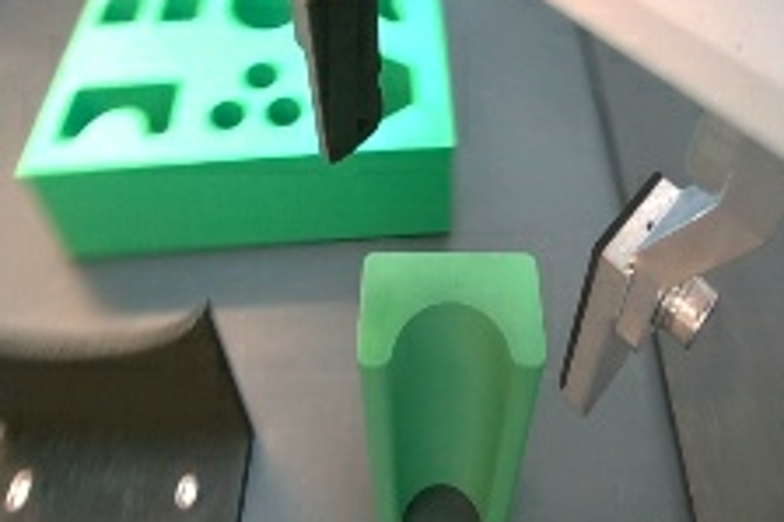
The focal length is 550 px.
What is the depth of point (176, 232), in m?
0.315
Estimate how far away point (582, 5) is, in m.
0.075
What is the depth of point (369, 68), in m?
0.155
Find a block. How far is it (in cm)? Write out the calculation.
Position in the image: (453, 348)
Opposite edges: (365, 394), (533, 394)
Apparent span = 533 - 365 = 168 px
Real span ≈ 5.4 cm
Depth = focal length · real span / apparent span = 550 · 5.4 / 168 = 17.7 cm
